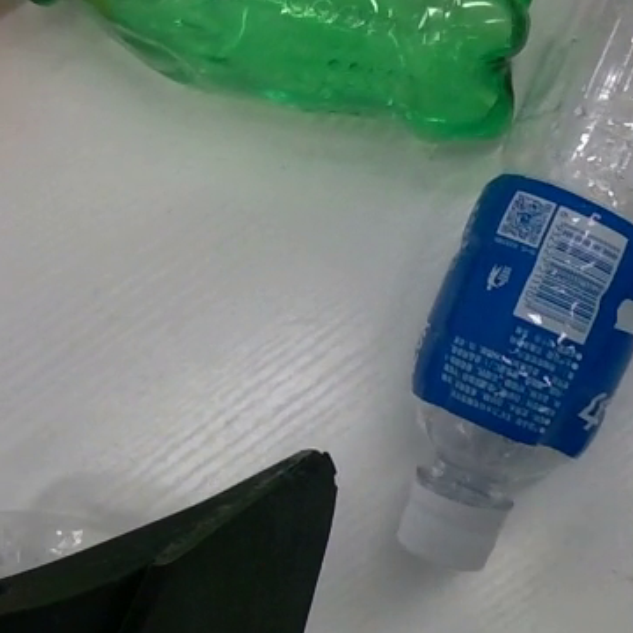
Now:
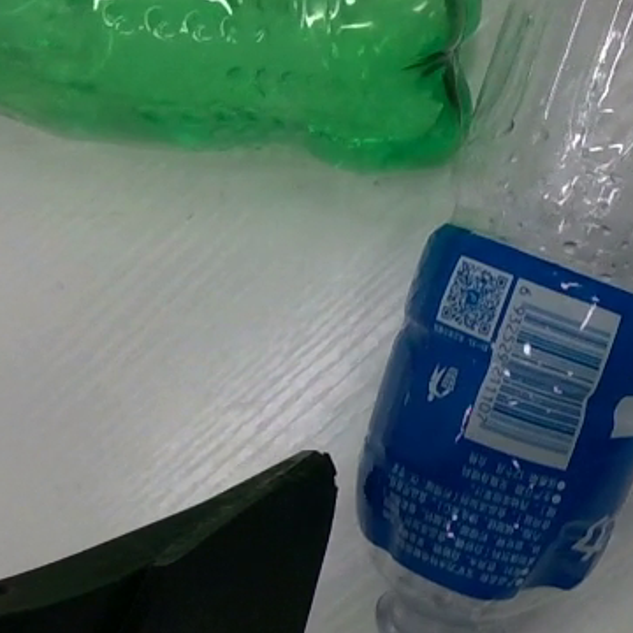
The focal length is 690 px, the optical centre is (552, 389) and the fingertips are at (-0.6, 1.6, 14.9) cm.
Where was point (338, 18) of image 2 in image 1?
[434, 23]
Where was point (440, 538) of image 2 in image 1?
[489, 389]
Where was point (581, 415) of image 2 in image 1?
[596, 306]
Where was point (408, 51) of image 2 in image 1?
[481, 53]
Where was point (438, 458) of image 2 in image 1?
[492, 330]
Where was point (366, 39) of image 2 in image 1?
[452, 40]
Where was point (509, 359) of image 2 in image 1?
[550, 261]
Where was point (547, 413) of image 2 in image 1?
[574, 301]
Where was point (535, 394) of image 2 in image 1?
[566, 287]
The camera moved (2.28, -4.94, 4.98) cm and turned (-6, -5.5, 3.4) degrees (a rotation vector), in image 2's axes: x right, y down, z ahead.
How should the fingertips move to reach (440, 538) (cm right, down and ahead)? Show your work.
Same point in image 1: (489, 389)
Lens distortion: small
With the camera's turn undone = (489, 389) rotated by (6, 5.5, -3.4) degrees = (553, 318)
Disparity in y = 318 - 538 = -220 px
Pixels from centre = 318 - 389 = -71 px
Depth = (focal length · move down - pixels from centre · move ahead) / disparity = (690 · (-4.94) - (-71) · 4.98) / (-220) = (-3408.6 - (-353.58)) / (-220) = -3055.02 / (-220) = 13.9 cm
Right of the camera = (x - centre x) · depth / focal length = (440 - 552) · 13.9 / 690 = -2.3 cm
Down from the camera = (y - centre y) · depth / focal length = (538 - 389) · 13.9 / 690 = 3.0 cm
Offset = (right, down, depth) - fingertips = (-2.3, 3.0, 13.9) - (-0.6, 1.6, 14.9) = (-1.7, 1.4, -1.0) cm
Between the fingers? yes
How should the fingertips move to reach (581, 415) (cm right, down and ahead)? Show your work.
Same point in image 1: (596, 306)
Lens distortion: small
With the camera's turn undone = (596, 306) rotated by (6, 5.5, -3.4) degrees = (657, 226)
Disparity in y = 226 - 415 = -189 px
Pixels from centre = 226 - 389 = -163 px
Depth = (focal length · move down - pixels from centre · move ahead) / disparity = (690 · (-4.94) - (-163) · 4.98) / (-189) = (-3408.6 - (-811.74)) / (-189) = -2596.86 / (-189) = 13.7 cm
Right of the camera = (x - centre x) · depth / focal length = (581 - 552) · 13.7 / 690 = 0.6 cm
Down from the camera = (y - centre y) · depth / focal length = (415 - 389) · 13.7 / 690 = 0.5 cm
Offset = (right, down, depth) - fingertips = (0.6, 0.5, 13.7) - (-0.6, 1.6, 14.9) = (1.2, -1.1, -1.2) cm
Between the fingers? maybe
